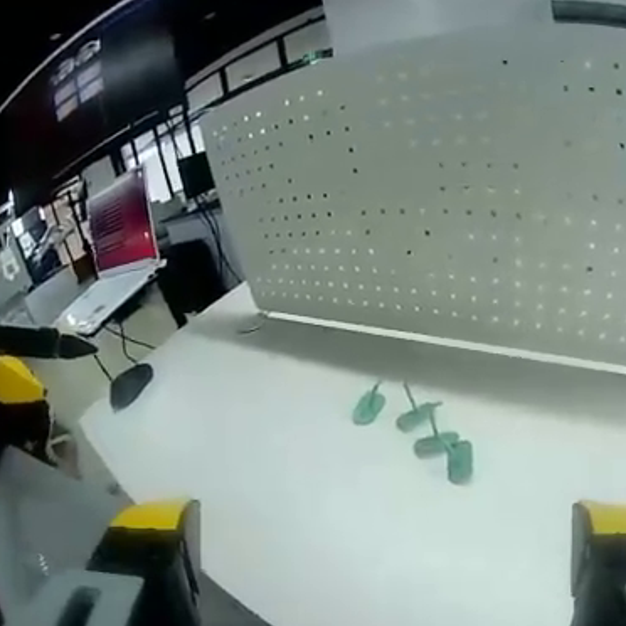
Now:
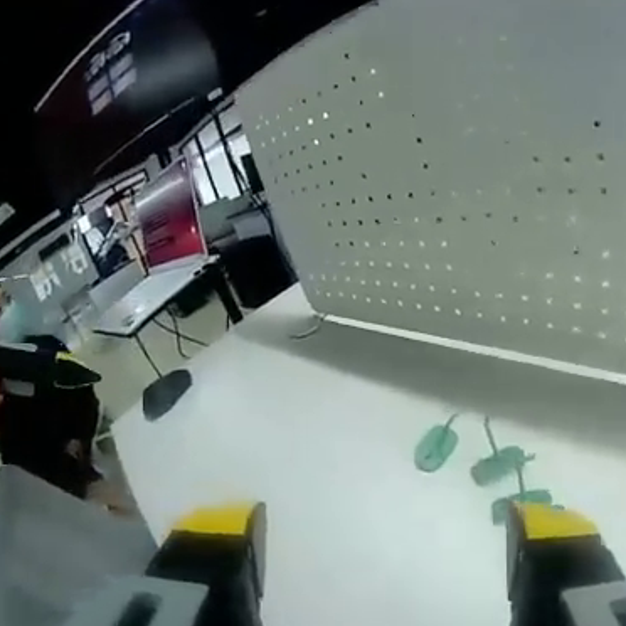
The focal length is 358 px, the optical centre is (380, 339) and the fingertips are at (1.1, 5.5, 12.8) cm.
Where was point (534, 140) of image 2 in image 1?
[448, 169]
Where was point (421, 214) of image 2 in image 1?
[353, 228]
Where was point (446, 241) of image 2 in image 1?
[373, 249]
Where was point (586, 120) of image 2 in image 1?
[489, 155]
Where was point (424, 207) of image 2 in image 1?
[356, 223]
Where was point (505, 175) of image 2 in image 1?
[421, 199]
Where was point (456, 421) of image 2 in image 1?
[383, 391]
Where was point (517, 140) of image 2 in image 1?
[434, 168]
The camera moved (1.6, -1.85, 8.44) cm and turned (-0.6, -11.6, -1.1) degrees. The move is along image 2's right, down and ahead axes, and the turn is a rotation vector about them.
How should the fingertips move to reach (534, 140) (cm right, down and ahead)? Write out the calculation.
Match in image 1: (448, 169)
Lens distortion: too large to triangulate
Depth by eye ~ 22.0 cm
Right of the camera ~ 11.6 cm
Down from the camera ~ -14.9 cm
From the fingertips = (right, down, depth) - fingertips = (11.6, -14.9, 22.0) - (1.1, 5.5, 12.8) = (10.5, -20.4, 9.2) cm
If I closed now, would that point be between the fingertips? no
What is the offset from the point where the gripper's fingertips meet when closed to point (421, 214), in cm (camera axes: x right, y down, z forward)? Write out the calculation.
Match in image 1: (353, 228)
Lens distortion: small
With the camera's turn undone = (353, 228) rotated by (0.6, 11.6, 1.1) degrees = (428, 223)
Disparity in y = 223 - 214 = 9 px, too small to triangulate
Depth by eye ~ 32.9 cm
Right of the camera ~ 4.0 cm
Down from the camera ~ -12.0 cm
From the fingertips = (right, down, depth) - fingertips = (4.0, -12.0, 32.9) - (1.1, 5.5, 12.8) = (2.9, -17.5, 20.1) cm
If I closed now, would that point be between the fingertips? no
